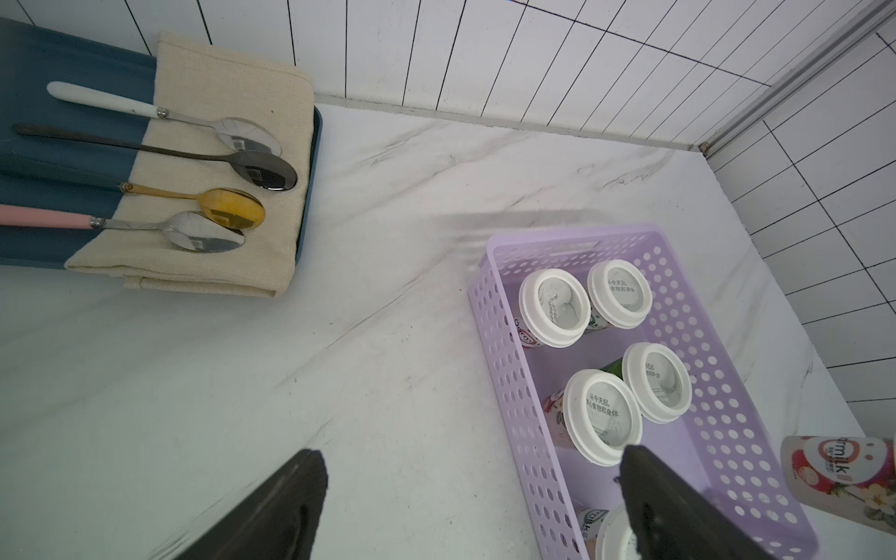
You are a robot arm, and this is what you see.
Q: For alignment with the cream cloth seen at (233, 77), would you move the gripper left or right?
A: Left.
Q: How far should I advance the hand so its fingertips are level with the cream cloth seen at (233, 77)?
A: ~31.2 cm.
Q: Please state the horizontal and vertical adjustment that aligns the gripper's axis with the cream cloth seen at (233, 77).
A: 23.3 cm to the left and 11.7 cm up.
